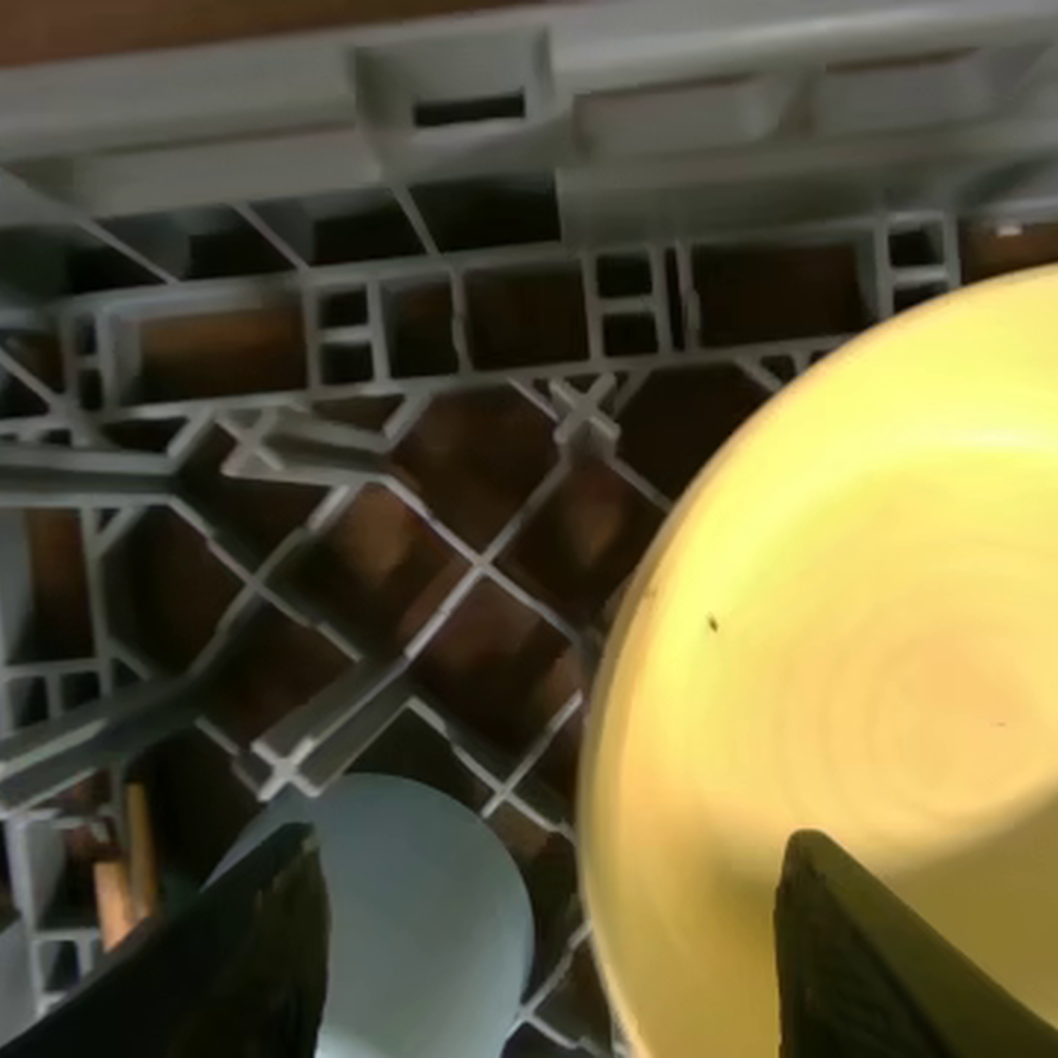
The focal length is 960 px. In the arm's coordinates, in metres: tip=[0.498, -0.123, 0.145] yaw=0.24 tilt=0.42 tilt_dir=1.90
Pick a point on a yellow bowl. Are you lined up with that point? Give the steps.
Yellow bowl: at (971, 718)
Spot straight below the gripper: (559, 664)
Gap right in the picture ~ 0.067 m
Gap up in the picture ~ 0.005 m, ignoring height (the point only appears below the landing spot because of the viewpoint)
Picture right, in the arm's axes = (cos(yaw), sin(yaw)) = (cos(0.24), sin(0.24)) = (0.971, 0.238)
Picture up, in the arm's axes = (-sin(yaw), cos(yaw)) = (-0.238, 0.971)
Move = gap right * picture right + gap up * picture up = 0.067 * (0.971, 0.238) + 0.005 * (-0.238, 0.971) = (0.064, 0.021) m
Target = tip + move = (0.498, -0.123) + (0.064, 0.021) = (0.562, -0.102) m
Distance to move = sqrt(0.064**2 + 0.021**2) = 0.067 m
Lined up (within 0.02 m)? 0.067 >= 0.02, so no
